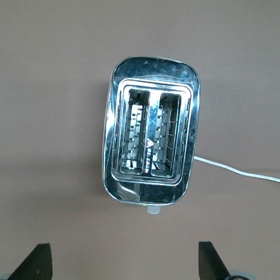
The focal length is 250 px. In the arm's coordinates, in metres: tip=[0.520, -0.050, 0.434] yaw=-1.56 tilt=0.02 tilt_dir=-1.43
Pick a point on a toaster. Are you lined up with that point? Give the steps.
Toaster: at (150, 139)
Going straight down, the gripper lands at: (130, 173)
Offset right in the image ≈ 0.035 m
Offset up in the image ≈ 0.059 m
Image right, in the arm's axes = (cos(yaw), sin(yaw)) = (cos(-1.56), sin(-1.56)) = (0.011, -1.000)
Image up, in the arm's axes = (-sin(yaw), cos(yaw)) = (1.000, 0.011)
Move = offset right × image right + offset up × image up = 0.035 × (0.011, -1.000) + 0.059 × (1.000, 0.011) = (0.059, -0.034) m
Target = tip + move = (0.520, -0.050) + (0.059, -0.034) = (0.579, -0.084) m
Length of the move = √(0.059² + (-0.034)²) = 0.068 m
Lined up (within 0.02 m)? 0.068 ≥ 0.02, so no
